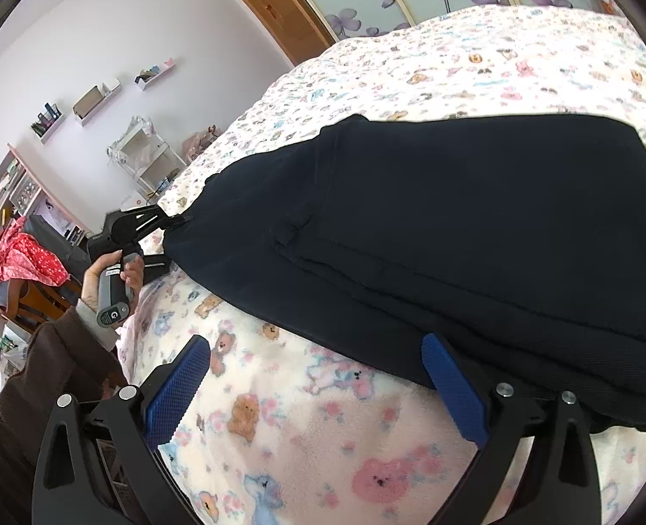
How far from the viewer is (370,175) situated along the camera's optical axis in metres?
0.19

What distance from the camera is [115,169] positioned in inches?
61.90

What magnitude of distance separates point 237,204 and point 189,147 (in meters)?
2.13

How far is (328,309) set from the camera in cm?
16.1

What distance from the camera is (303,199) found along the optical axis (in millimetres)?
230

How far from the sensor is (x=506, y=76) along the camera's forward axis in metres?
0.21

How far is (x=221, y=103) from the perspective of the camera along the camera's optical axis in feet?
7.05

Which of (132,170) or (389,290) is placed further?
(132,170)

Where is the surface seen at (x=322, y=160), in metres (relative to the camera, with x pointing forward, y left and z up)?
(0.230, 0.000, 0.094)

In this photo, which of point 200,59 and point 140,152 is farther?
point 200,59

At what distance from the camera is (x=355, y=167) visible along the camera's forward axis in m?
0.20

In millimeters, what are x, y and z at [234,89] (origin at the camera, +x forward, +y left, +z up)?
(2210, 911, 1810)

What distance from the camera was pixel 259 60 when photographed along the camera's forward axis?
2327mm

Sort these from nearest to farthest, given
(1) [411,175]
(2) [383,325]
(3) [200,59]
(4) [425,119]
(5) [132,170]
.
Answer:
1. (2) [383,325]
2. (1) [411,175]
3. (4) [425,119]
4. (5) [132,170]
5. (3) [200,59]

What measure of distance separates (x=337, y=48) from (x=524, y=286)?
1.18m

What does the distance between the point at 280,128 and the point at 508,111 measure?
0.45m

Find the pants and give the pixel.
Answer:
(467, 222)

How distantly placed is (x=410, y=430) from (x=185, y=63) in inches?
116.34
